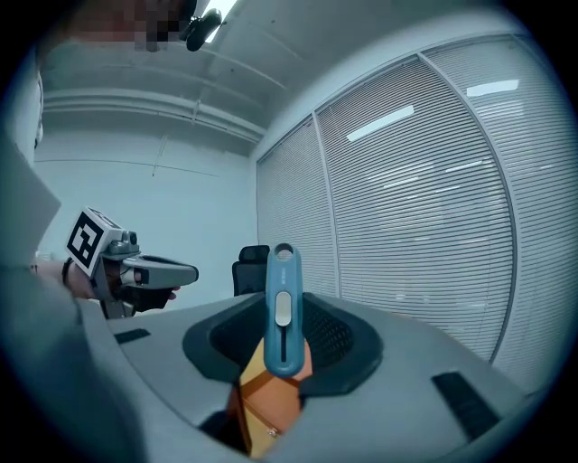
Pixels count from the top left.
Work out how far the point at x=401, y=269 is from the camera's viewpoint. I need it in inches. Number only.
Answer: 24.3
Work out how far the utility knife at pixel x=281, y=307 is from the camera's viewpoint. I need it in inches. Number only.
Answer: 3.6
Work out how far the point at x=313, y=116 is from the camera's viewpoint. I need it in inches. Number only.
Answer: 43.5
